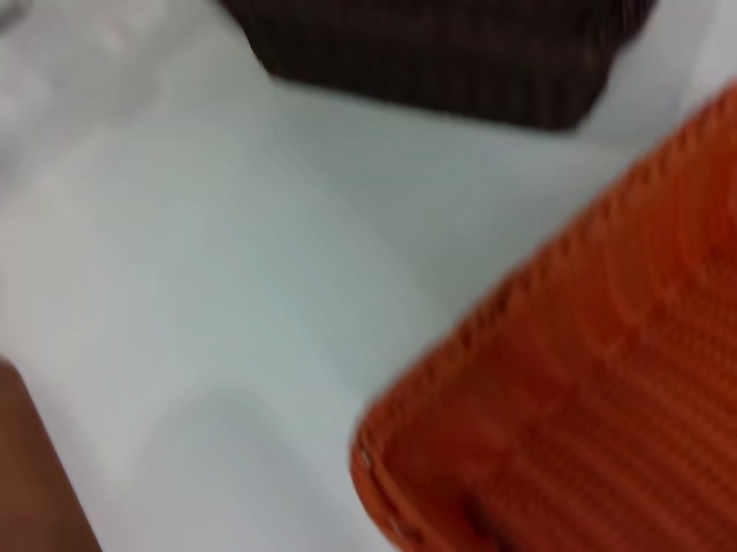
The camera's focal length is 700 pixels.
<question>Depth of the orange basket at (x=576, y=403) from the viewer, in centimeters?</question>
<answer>33.6 cm</answer>
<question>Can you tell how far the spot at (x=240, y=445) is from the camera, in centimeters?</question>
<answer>39.1 cm</answer>
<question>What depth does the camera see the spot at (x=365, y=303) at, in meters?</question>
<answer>0.397 m</answer>
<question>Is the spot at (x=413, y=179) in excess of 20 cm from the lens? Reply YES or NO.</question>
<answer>YES</answer>
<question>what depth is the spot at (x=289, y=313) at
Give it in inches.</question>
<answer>16.1 in</answer>
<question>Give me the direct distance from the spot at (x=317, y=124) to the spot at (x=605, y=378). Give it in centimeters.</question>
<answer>25.4 cm</answer>
